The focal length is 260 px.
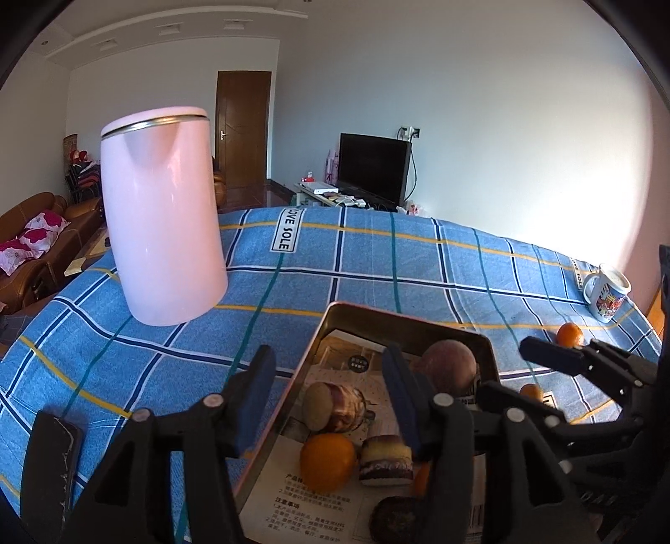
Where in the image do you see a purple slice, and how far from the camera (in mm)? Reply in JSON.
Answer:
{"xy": [385, 459], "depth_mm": 120}

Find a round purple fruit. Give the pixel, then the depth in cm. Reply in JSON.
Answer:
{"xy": [448, 366], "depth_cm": 15.6}

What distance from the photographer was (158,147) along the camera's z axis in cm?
15.2

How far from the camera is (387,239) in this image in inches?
14.33

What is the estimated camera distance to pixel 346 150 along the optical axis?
1.844m

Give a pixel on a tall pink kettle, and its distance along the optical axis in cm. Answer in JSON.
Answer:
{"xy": [163, 217], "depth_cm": 18.9}

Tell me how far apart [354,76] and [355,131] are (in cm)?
56.7

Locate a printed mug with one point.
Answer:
(607, 291)

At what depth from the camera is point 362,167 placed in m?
1.750

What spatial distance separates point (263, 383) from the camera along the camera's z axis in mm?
97

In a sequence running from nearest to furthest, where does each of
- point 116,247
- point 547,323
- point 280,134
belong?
point 116,247 < point 547,323 < point 280,134

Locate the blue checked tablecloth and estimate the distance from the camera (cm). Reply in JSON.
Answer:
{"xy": [377, 260], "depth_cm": 34.8}

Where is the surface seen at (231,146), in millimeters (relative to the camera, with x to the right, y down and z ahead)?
(-1556, -2263, 3493)

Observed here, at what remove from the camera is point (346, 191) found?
1986mm

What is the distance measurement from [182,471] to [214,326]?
15.2 cm

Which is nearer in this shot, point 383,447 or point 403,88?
point 383,447

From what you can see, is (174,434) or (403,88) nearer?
(174,434)

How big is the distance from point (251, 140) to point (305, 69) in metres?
1.632

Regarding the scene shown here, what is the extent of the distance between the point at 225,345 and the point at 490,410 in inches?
8.50

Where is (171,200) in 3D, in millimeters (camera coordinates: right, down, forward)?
(-138, -76, 187)

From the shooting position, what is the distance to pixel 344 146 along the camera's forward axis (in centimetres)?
185.2

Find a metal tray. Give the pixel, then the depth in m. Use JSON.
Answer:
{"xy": [402, 320], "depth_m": 0.211}

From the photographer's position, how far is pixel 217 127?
319.3cm
